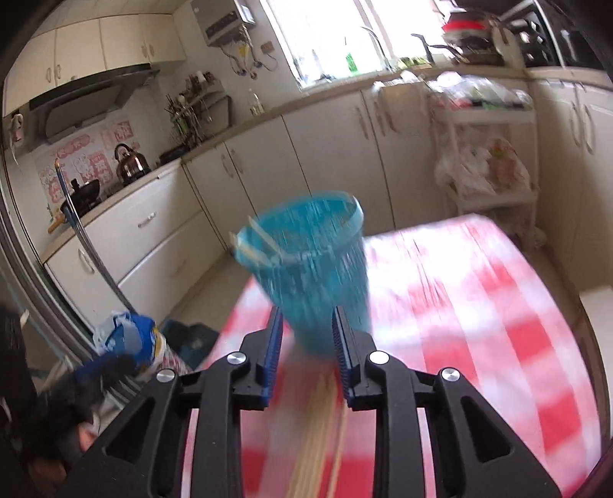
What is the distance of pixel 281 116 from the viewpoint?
3.050 ft

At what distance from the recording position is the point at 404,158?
861 millimetres

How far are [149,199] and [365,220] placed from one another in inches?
46.22

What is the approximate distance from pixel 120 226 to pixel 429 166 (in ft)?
4.849

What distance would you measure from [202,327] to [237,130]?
1.018 metres

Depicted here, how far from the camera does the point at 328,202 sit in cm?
27.3

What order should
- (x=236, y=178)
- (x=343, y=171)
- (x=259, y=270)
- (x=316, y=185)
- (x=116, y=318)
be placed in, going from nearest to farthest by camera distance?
(x=259, y=270)
(x=116, y=318)
(x=343, y=171)
(x=316, y=185)
(x=236, y=178)

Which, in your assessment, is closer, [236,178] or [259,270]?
[259,270]

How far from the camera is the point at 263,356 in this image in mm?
79

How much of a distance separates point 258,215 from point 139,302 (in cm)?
84.2

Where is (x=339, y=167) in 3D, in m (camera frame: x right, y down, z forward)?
(0.140, -0.398, 1.003)

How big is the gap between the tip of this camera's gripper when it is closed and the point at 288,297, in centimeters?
8.2

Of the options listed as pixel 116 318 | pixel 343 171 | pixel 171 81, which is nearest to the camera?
pixel 116 318

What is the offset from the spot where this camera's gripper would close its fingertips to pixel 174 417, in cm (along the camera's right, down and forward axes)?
(-4.1, 1.2, -8.0)

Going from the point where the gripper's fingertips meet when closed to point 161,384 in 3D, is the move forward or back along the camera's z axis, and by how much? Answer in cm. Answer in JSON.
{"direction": "back", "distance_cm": 7.3}

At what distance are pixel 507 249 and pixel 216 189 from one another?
4.639ft

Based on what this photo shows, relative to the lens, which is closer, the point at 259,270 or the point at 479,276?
the point at 259,270

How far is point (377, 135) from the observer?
848mm

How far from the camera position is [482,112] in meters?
0.435

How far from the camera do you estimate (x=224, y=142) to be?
110.0 cm

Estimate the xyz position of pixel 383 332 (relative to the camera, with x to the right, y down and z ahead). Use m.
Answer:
(0.095, 0.096, 0.275)

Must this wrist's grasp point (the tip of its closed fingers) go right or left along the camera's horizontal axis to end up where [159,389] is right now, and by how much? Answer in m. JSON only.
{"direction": "left", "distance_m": 0.048}

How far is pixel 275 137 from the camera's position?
3.299 feet

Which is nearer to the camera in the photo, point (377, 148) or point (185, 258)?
point (377, 148)

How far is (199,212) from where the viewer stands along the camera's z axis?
1.402 m

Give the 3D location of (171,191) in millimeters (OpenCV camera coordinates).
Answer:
(-821, -391, 1208)

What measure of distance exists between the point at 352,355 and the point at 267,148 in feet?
3.763
